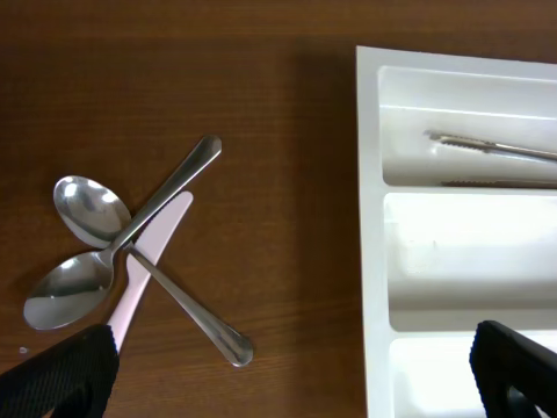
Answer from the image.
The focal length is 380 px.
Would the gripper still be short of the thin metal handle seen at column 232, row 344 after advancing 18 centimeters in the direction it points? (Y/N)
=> N
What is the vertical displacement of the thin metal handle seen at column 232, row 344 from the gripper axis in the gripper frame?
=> Down 14.3 centimeters
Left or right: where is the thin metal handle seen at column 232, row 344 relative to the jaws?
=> Left
